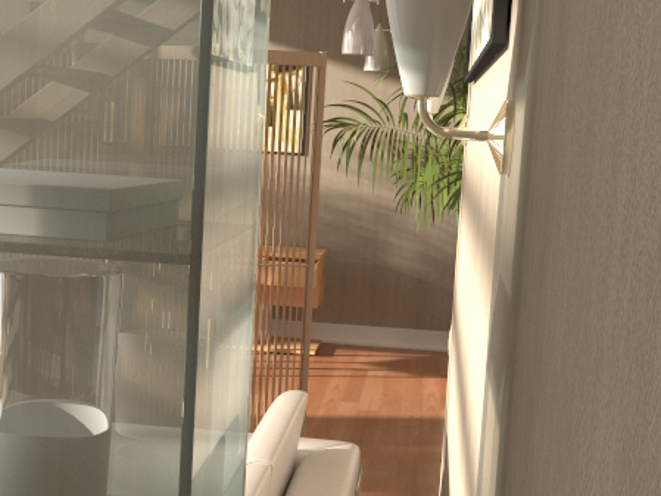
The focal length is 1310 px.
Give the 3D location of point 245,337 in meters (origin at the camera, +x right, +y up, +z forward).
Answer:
(-0.09, -0.10, 1.40)

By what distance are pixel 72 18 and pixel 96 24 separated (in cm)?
2

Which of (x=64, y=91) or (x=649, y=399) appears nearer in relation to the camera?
(x=649, y=399)

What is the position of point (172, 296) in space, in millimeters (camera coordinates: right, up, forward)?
(-134, -41, 1100)

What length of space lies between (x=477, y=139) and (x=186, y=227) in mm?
435

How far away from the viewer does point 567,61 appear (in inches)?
33.6

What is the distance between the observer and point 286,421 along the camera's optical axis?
2869 millimetres

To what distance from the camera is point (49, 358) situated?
111 cm

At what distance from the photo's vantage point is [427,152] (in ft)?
23.5

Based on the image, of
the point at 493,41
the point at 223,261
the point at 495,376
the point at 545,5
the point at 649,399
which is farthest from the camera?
the point at 493,41

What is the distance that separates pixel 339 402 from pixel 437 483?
56.3 inches

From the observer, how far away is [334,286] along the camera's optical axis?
8269 mm

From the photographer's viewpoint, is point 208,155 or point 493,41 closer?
point 208,155

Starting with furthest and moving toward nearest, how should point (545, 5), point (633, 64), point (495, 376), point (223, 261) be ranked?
point (495, 376) > point (223, 261) > point (545, 5) > point (633, 64)

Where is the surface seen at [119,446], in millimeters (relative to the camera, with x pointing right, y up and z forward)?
(-182, -172, 1116)

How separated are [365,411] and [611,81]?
19.1ft

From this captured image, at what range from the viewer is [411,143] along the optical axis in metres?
7.72

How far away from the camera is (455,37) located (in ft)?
4.55

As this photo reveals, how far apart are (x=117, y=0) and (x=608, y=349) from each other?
0.64 meters

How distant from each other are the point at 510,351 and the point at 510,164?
0.26 m

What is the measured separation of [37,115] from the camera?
3.59 feet

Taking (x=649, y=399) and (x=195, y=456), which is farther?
(x=195, y=456)

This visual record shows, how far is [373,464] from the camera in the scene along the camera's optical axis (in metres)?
5.39
